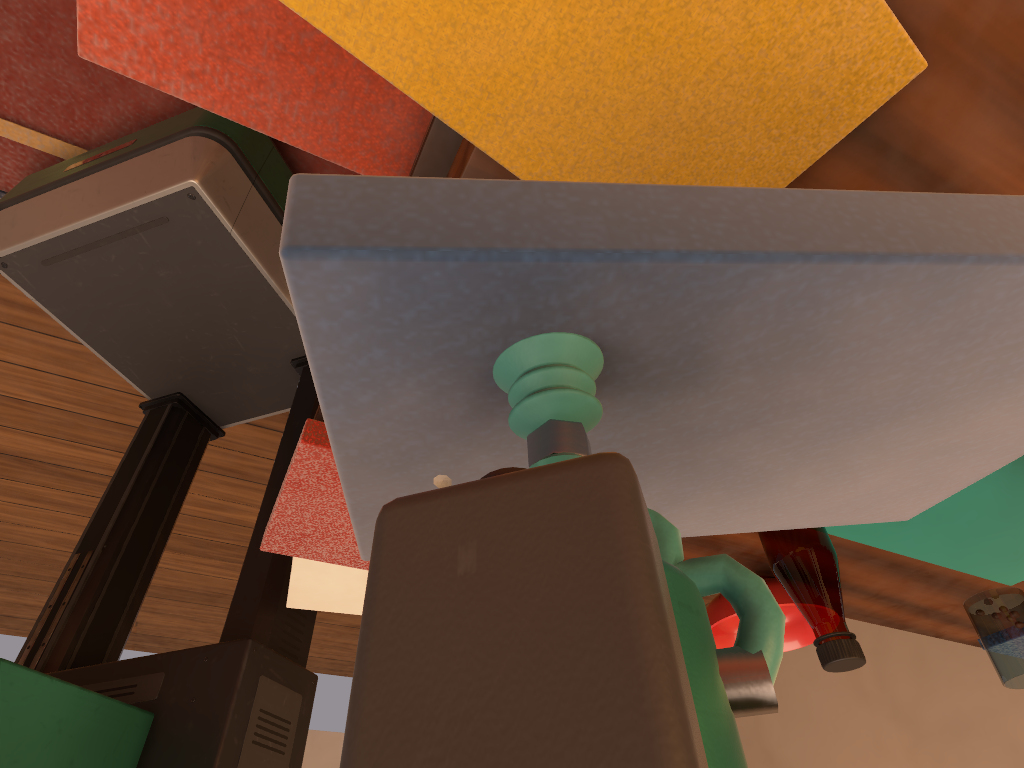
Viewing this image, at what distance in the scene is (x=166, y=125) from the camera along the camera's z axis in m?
0.949

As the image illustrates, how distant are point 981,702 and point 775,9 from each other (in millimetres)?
2495

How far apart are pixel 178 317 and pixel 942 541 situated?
1.142 metres

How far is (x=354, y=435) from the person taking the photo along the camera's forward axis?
14.8cm

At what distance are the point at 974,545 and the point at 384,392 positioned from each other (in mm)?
708

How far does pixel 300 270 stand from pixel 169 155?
96.1 centimetres

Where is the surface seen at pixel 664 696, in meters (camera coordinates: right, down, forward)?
(0.012, 0.026, 0.048)

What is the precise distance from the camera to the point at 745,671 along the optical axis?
0.080 meters

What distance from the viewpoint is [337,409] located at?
0.450ft

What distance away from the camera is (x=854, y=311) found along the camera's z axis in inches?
5.07

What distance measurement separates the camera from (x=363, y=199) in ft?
0.349

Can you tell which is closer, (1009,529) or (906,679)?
(1009,529)

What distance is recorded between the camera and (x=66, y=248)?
93.0 cm

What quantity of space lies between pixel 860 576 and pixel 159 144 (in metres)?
1.123

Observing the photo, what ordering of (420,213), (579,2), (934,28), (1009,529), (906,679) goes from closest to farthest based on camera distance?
1. (420,213)
2. (579,2)
3. (934,28)
4. (1009,529)
5. (906,679)

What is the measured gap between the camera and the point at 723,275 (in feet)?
0.374

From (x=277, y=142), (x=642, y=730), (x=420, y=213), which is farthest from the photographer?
(x=277, y=142)

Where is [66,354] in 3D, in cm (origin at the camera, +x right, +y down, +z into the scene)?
(-107.2, -7.1, 142.3)

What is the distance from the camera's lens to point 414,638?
5.8 cm

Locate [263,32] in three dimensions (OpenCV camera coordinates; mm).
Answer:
(-137, -194, 326)

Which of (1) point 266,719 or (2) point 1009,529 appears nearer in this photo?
(2) point 1009,529

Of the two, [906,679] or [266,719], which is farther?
[906,679]

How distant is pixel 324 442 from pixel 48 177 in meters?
0.905
